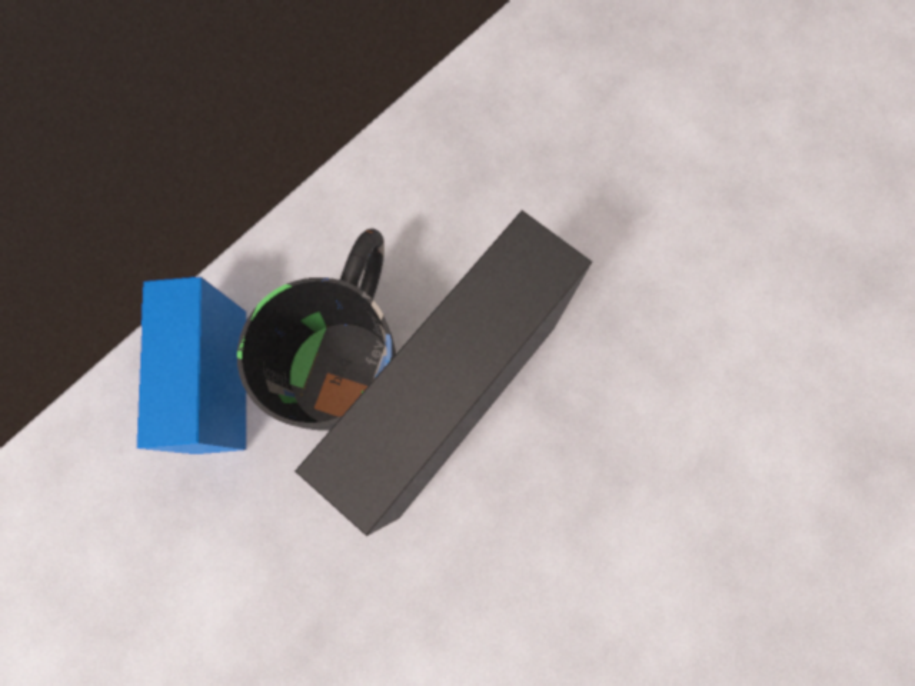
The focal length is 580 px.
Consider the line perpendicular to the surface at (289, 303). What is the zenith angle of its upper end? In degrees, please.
88
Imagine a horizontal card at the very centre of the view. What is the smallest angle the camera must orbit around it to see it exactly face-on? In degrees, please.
14
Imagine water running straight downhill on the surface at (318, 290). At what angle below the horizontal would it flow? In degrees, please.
88
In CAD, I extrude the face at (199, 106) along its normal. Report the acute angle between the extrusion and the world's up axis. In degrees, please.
90
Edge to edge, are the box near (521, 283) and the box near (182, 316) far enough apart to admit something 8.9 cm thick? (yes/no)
no
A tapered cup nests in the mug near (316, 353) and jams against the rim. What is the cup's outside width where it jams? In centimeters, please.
6.9
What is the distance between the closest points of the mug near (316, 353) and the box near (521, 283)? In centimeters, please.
0.5
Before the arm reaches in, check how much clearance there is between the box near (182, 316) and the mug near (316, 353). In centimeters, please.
2.0
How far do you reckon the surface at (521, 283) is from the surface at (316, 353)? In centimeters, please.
15.3
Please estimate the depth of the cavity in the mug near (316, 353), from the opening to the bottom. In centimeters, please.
6.3
